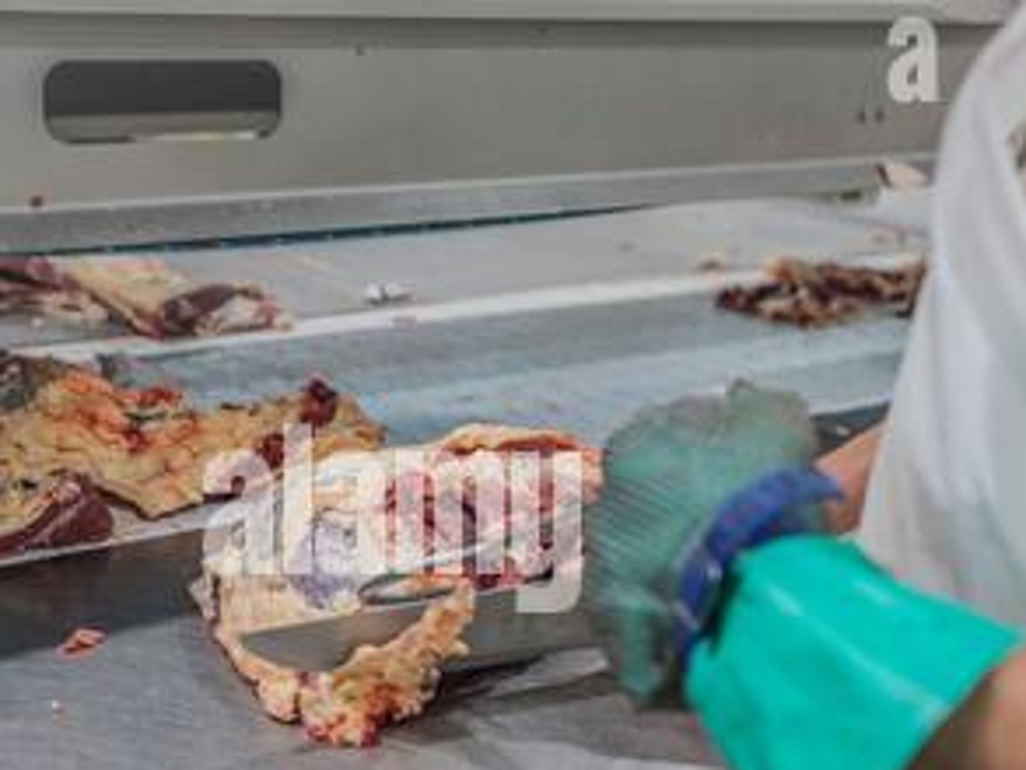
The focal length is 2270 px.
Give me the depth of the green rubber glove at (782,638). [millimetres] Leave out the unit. 829
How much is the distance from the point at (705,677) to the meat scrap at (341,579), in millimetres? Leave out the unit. 352
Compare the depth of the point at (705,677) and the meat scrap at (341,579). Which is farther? meat scrap at (341,579)
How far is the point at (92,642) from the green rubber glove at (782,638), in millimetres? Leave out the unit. 478
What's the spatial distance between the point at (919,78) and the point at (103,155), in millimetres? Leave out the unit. 593
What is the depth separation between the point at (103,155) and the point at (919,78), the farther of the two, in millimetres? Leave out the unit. 308
